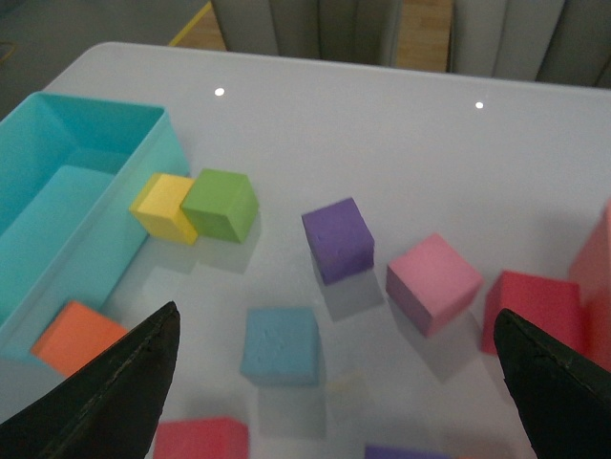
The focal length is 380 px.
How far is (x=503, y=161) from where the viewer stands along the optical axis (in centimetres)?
48.0

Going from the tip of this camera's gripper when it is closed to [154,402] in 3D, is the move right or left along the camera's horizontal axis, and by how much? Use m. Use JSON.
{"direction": "left", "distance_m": 0.042}

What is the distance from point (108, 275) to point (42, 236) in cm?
16.2

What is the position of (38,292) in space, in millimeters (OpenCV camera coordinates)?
(-255, 56, 360)

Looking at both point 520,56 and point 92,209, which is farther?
point 520,56

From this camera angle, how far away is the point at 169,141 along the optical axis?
1.600 ft

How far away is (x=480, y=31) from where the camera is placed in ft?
2.415

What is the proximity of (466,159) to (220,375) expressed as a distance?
0.396m

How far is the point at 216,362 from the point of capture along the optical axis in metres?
0.391

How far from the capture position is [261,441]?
1.129ft

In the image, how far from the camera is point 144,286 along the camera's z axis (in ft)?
1.489

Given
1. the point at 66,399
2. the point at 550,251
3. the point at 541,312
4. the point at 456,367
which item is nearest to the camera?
the point at 66,399

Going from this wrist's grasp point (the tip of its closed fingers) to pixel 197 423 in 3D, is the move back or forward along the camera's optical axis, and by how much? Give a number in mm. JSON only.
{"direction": "forward", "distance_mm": 202}

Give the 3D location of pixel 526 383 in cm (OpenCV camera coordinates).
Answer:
(5.1, 3.5, 8.7)

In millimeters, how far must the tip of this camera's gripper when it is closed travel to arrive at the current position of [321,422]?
287

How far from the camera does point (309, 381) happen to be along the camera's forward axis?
13.36 inches

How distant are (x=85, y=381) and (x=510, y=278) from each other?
13.34 inches

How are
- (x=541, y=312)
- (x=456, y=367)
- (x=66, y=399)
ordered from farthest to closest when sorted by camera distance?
(x=456, y=367)
(x=541, y=312)
(x=66, y=399)

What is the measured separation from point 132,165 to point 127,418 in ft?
1.348

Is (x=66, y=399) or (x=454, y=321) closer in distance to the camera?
(x=66, y=399)

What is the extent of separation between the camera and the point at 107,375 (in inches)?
2.79

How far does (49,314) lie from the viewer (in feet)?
1.234

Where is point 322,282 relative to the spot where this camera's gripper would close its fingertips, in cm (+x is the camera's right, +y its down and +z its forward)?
(1.0, 3.2, 32.4)

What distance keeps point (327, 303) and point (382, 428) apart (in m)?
0.131

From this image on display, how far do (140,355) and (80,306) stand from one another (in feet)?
1.178

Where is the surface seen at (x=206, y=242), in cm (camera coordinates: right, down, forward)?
(-12.4, 1.1, 47.6)

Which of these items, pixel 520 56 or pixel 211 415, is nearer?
pixel 211 415
